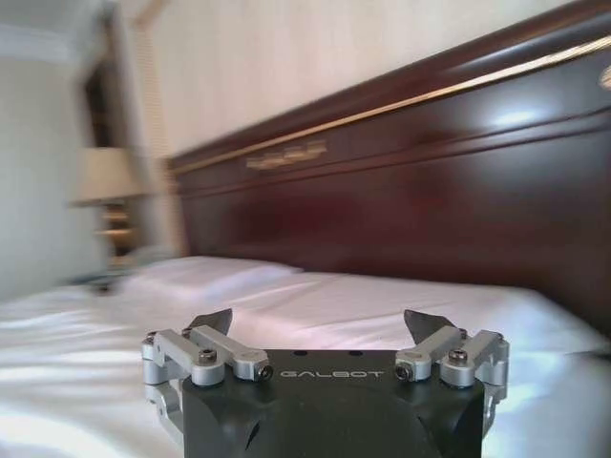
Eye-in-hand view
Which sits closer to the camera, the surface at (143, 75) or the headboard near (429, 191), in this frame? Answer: the headboard near (429, 191)
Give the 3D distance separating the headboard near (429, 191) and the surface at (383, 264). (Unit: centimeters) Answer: 25.5 centimeters
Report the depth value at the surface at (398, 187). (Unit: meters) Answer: 1.000 meters
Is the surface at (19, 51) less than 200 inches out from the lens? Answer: yes
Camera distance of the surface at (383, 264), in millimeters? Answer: 1079 millimeters
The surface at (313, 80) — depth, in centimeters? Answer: 126.9 centimeters
